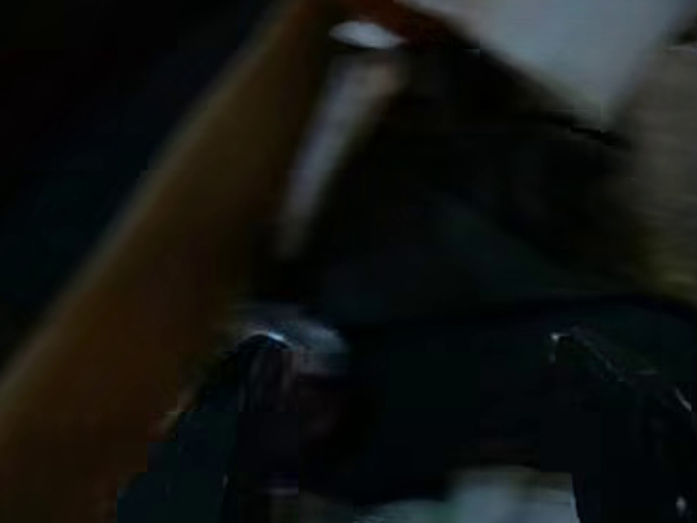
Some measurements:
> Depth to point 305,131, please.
427 mm
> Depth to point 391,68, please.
362 mm
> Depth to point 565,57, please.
324 mm
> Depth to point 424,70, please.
382 mm
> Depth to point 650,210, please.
337 mm
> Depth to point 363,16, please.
410 mm
